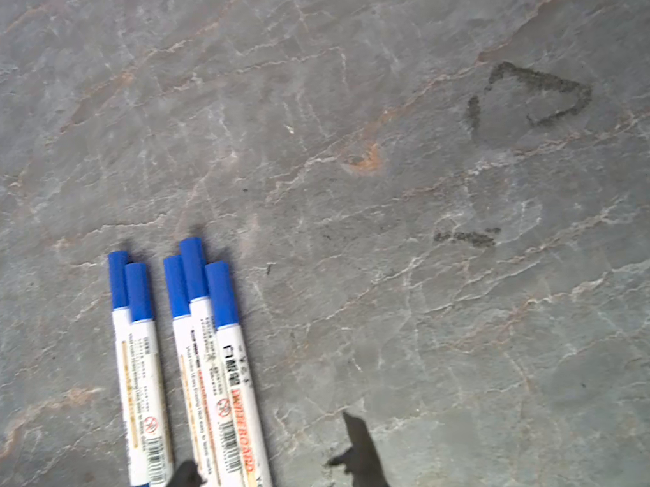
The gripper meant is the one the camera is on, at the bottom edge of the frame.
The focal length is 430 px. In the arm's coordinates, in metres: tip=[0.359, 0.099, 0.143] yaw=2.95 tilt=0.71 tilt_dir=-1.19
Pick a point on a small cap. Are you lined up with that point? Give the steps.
Small cap: at (134, 271)
Going straight down, the gripper lands at: (384, 377)
Gap right in the image ≈ -0.149 m
Gap up in the image ≈ 0.053 m
Image right, in the arm's axes = (cos(yaw), sin(yaw)) = (cos(2.95), sin(2.95)) = (-0.982, 0.190)
Image up, in the arm's axes = (-sin(yaw), cos(yaw)) = (-0.190, -0.982)
Move = gap right × image right + gap up × image up = -0.149 × (-0.982, 0.190) + 0.053 × (-0.190, -0.982) = (0.136, -0.080) m
Goal = tip + move = (0.359, 0.099) + (0.136, -0.080) = (0.495, 0.019) m
Distance to move = √(0.136² + (-0.080)²) = 0.158 m
Lined up (within 0.02 m)? 0.158 ≥ 0.02, so no
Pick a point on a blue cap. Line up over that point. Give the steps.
Blue cap: at (189, 247)
Going straight down, the gripper lands at: (384, 377)
Gap right in the image ≈ -0.107 m
Gap up in the image ≈ 0.065 m
Image right, in the arm's axes = (cos(yaw), sin(yaw)) = (cos(2.95), sin(2.95)) = (-0.982, 0.190)
Image up, in the arm's axes = (-sin(yaw), cos(yaw)) = (-0.190, -0.982)
Move = gap right × image right + gap up × image up = -0.107 × (-0.982, 0.190) + 0.065 × (-0.190, -0.982) = (0.093, -0.084) m
Goal = tip + move = (0.359, 0.099) + (0.093, -0.084) = (0.452, 0.015) m
Distance to move = √(0.093² + (-0.084)²) = 0.125 m
Lined up to begin with (within 0.02 m)? 0.125 ≥ 0.02, so no
